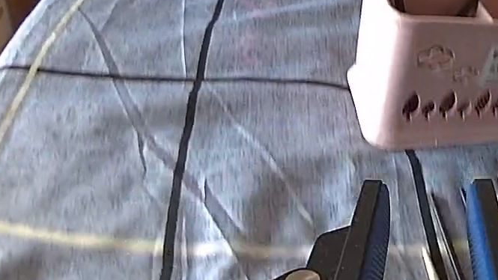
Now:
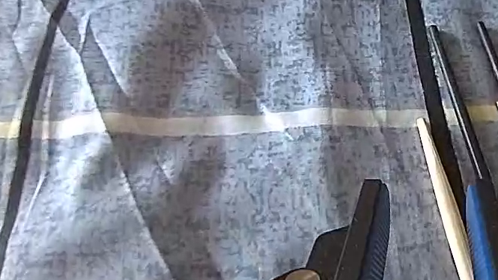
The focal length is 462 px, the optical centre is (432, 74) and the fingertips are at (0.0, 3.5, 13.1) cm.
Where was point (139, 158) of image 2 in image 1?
[255, 270]
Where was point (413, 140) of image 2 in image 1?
[420, 262]
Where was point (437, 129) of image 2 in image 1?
[434, 256]
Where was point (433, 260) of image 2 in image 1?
out of view
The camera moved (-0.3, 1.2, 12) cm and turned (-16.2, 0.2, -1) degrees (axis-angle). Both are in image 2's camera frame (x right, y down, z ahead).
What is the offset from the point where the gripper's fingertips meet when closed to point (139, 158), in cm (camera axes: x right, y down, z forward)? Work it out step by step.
In image 1: (255, 270)
Lens distortion: too large to triangulate
Estimated depth ≈ 13.1 cm
Right of the camera ≈ -9.9 cm
Down from the camera ≈ 2.8 cm
From the fingertips = (right, down, depth) − fingertips = (-9.9, 2.8, 13.1) − (0.0, 3.5, 13.1) = (-9.9, -0.7, 0.0) cm
Between the fingers? no
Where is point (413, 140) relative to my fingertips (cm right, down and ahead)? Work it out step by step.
In image 1: (420, 262)
Lens distortion: too large to triangulate
Estimated depth ≈ 16.4 cm
Right of the camera = (x − centre x) × depth ÷ focal length = (413 − 432) × 16.4 ÷ 462 = -0.7 cm
Down from the camera = (y − centre y) × depth ÷ focal length = (140 − 74) × 16.4 ÷ 462 = 2.3 cm
From the fingertips = (right, down, depth) − fingertips = (-0.7, 2.3, 16.4) − (0.0, 3.5, 13.1) = (-0.7, -1.2, 3.3) cm
Between the fingers? no
